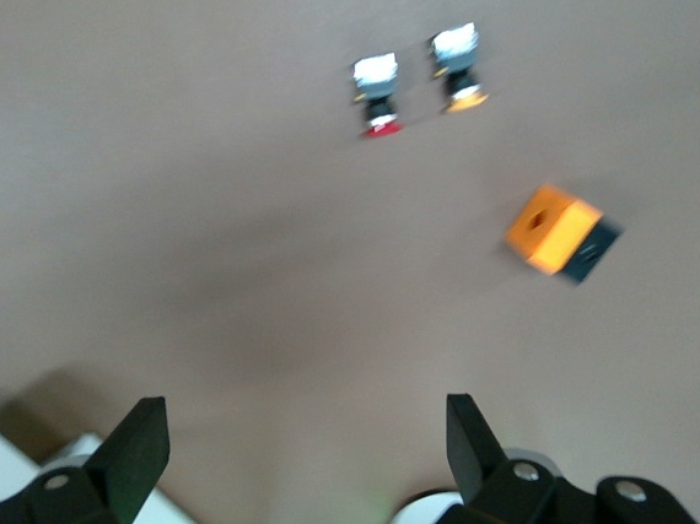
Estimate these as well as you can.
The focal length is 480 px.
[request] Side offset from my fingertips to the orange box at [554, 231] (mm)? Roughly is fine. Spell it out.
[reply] Right: two hundred thirty millimetres.
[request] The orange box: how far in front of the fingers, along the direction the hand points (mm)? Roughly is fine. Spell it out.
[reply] Three hundred thirteen millimetres.
